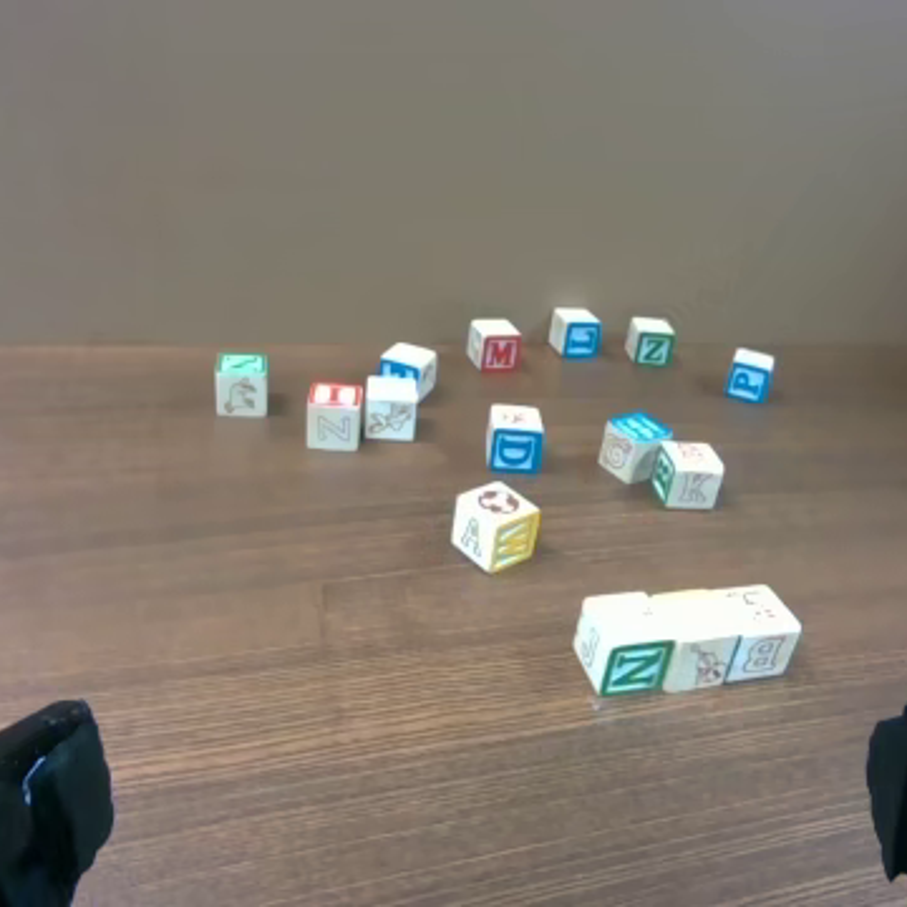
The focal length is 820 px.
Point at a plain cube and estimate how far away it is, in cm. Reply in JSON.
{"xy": [391, 391], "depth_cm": 49.1}
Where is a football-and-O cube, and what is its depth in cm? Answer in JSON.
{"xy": [336, 401], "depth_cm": 47.6}
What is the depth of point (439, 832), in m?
0.276
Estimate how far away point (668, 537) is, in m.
0.447
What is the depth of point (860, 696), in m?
0.361
